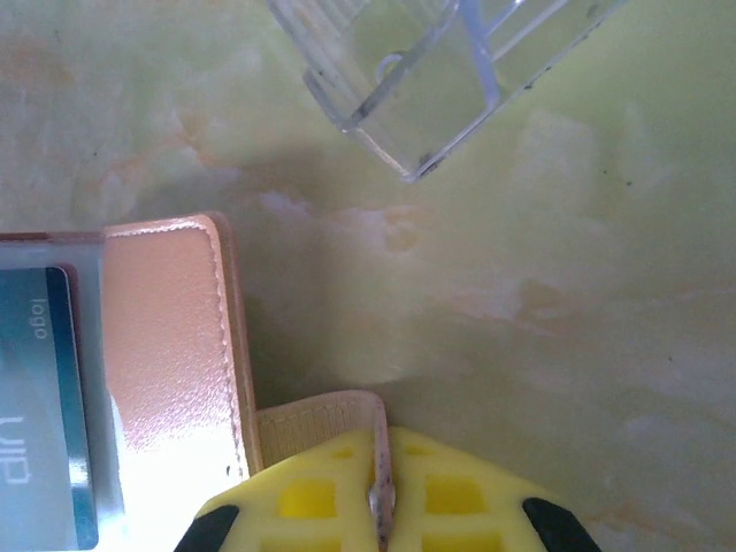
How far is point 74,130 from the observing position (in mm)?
143

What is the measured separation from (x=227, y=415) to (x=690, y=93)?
11.0 cm

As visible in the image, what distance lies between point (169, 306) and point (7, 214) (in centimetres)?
10.7

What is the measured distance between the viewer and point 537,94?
0.250ft

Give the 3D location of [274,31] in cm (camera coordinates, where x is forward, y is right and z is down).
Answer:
(10.2, -2.2, -5.6)

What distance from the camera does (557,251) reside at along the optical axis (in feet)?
0.251

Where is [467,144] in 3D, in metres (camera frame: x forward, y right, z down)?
(0.083, 0.018, -0.025)

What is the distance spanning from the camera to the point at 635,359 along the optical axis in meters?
0.072

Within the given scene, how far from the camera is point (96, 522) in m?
0.130

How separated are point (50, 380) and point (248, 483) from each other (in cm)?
10.4

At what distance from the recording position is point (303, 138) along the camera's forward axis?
0.329ft

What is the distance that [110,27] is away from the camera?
0.130 m

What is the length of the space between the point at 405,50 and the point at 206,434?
0.099 meters

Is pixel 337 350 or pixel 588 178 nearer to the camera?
pixel 588 178

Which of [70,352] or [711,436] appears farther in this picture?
[70,352]

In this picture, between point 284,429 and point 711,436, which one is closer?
point 711,436

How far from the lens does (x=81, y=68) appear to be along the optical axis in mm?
139

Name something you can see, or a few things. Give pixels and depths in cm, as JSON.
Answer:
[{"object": "card holder", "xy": [173, 334], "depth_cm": 11.4}]
